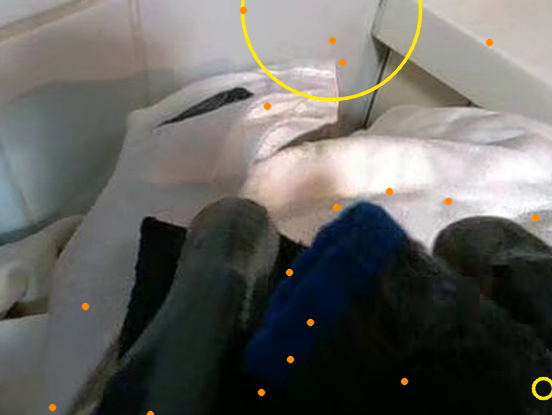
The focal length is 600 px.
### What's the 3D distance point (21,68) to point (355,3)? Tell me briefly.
The distance separating point (21,68) and point (355,3) is roughly 0.190 m.

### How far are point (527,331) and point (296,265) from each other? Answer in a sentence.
Taking depth into account, point (527,331) and point (296,265) are 0.026 m apart.

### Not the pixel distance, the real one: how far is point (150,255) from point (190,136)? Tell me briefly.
Between point (150,255) and point (190,136), the distance is 0.092 m.

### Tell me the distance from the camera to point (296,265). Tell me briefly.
The distance between the lens and point (296,265) is 0.068 m.

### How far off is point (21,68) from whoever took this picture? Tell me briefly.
The photo places point (21,68) at a depth of 0.203 m.

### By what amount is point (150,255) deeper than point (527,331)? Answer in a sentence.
Subtracting the depth of point (527,331) from that of point (150,255) gives 0.034 m.

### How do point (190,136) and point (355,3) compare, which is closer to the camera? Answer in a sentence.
Of point (355,3) and point (190,136), the one nearer the lens is point (190,136).

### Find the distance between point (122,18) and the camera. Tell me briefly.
Point (122,18) has a depth from the camera of 0.221 m.

